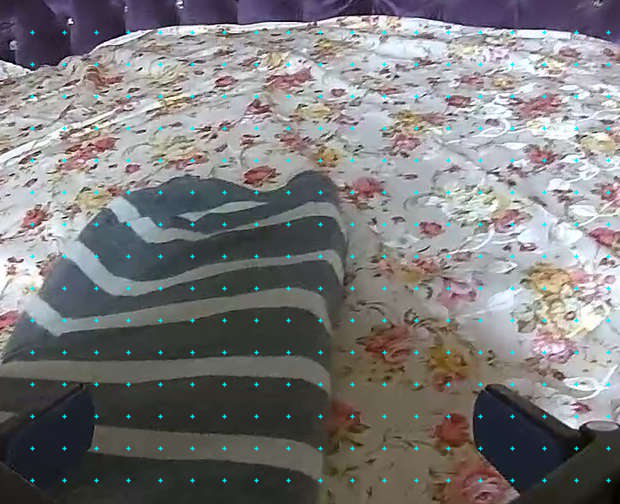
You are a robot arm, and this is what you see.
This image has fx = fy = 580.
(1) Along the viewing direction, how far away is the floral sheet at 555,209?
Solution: 35.2 cm.
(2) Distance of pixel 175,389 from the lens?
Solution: 22.6 cm.
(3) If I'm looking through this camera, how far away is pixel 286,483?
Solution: 19.7 cm.
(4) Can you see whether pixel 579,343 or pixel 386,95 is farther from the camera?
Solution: Pixel 386,95.
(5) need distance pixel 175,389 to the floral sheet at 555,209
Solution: 25.8 cm.
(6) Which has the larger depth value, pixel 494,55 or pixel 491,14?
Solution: Pixel 491,14.
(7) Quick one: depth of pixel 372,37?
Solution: 62.1 cm.
